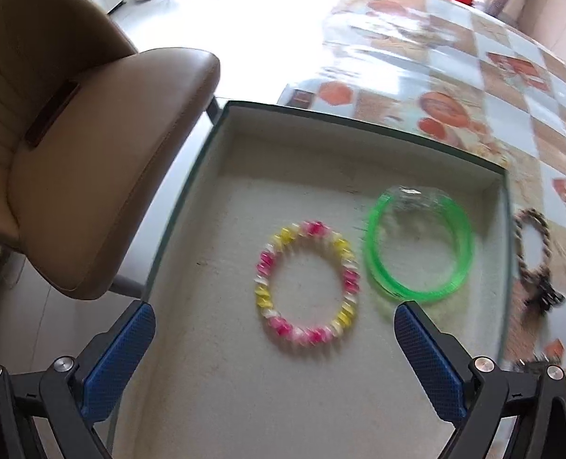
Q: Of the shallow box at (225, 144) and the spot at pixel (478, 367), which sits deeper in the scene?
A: The shallow box at (225, 144)
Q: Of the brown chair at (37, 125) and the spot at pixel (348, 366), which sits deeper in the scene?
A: The brown chair at (37, 125)
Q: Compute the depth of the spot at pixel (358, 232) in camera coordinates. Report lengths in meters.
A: 0.184 meters
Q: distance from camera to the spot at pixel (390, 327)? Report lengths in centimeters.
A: 16.4 centimeters
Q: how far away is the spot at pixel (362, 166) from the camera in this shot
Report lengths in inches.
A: 7.8 inches
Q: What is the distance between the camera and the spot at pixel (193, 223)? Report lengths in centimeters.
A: 18.0 centimeters
